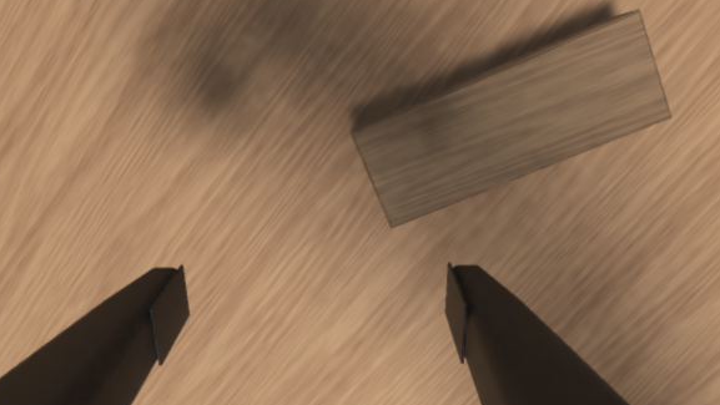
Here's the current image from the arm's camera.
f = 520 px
I want to know how far the block at (514, 120) is from the point at (240, 313). Round it.
About 16 centimetres apart.

Need to know the nearer one: the block at (514, 120) or the point at (66, 287).
The nearer one is the block at (514, 120).

How far into the scene is the point at (216, 121), counting from the camera? Round it.
Roughly 24 centimetres.

Camera-to-point at (651, 151) range? Round it.
Maybe 23 centimetres.

Please tell me the depth of the point at (240, 313) as seen from the camera. Round it.
Close to 26 centimetres.

How far is the point at (642, 349) from me, looking through this camera? Round it.
The point at (642, 349) sits about 26 centimetres away.

Quick sanity check: the point at (176, 71) more than 10 centimetres out from the camera? (yes/no)
yes

